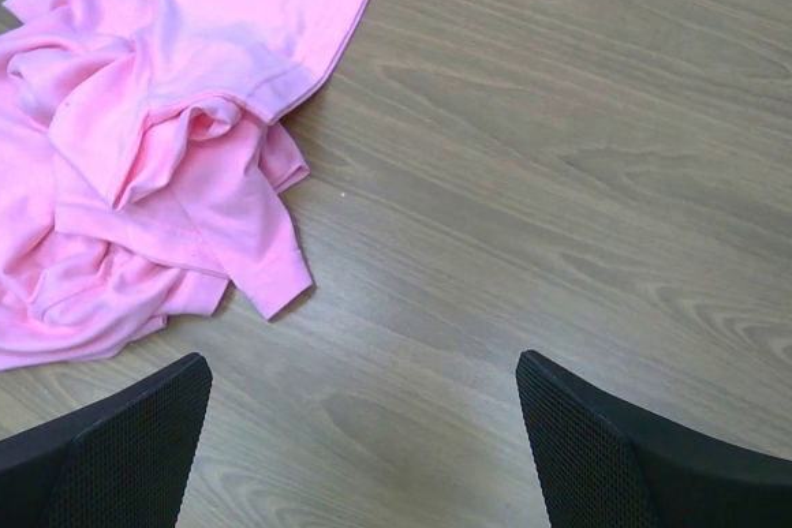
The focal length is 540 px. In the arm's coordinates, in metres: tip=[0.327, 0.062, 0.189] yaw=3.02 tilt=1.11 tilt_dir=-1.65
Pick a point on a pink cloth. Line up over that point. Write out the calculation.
Pink cloth: at (108, 201)
Spot straight below the gripper: (401, 396)
Gap right in the picture ≈ -0.156 m
Gap up in the picture ≈ 0.106 m
Picture right, in the arm's axes = (cos(yaw), sin(yaw)) = (cos(3.02), sin(3.02)) = (-0.993, 0.121)
Picture up, in the arm's axes = (-sin(yaw), cos(yaw)) = (-0.121, -0.993)
Move = gap right × picture right + gap up × picture up = -0.156 × (-0.993, 0.121) + 0.106 × (-0.121, -0.993) = (0.142, -0.124) m
Target = tip + move = (0.327, 0.062) + (0.142, -0.124) = (0.469, -0.062) m
Length of the move = √(0.142² + (-0.124)²) = 0.189 m
Lined up before the move (within 0.02 m)? 0.189 ≥ 0.02, so no
